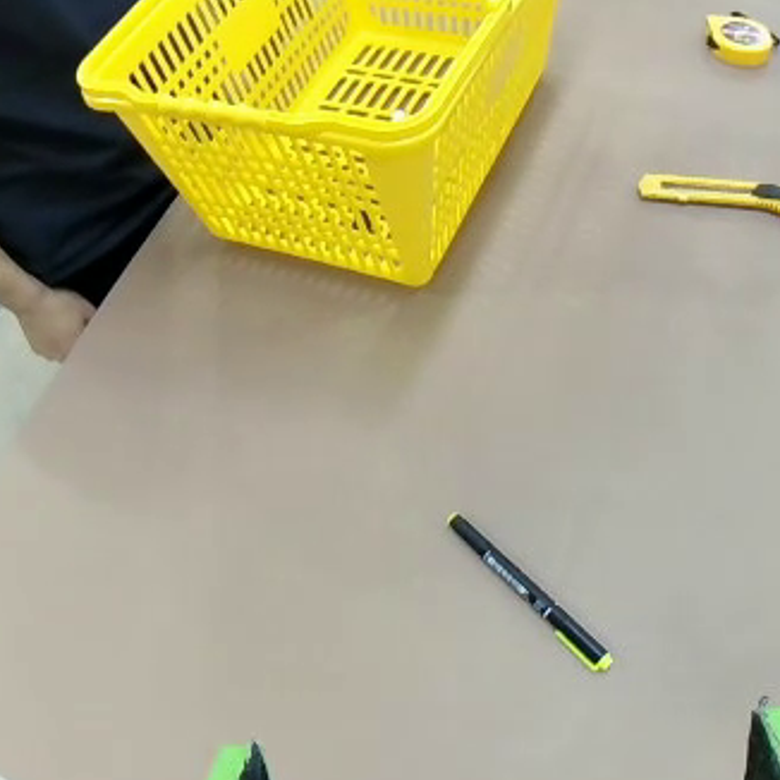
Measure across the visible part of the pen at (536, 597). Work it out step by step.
Real size ~ 13.4 cm
Edge pixels: (452, 513), (606, 667)
Size in pixels = sqrt((606 - 452)**2 + (667 - 513)**2) = 218 px
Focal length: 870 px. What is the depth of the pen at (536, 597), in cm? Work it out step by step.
Distance from the camera = focal length * real size / size in pixels = 870 * 13.4 / 218 = 53.5 cm
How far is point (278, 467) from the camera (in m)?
0.57
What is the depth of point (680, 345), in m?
0.58
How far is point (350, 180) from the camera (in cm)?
50.2
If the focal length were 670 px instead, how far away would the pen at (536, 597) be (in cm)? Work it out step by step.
Distance from the camera = focal length * real size / size in pixels = 670 * 13.4 / 218 = 41.2 cm
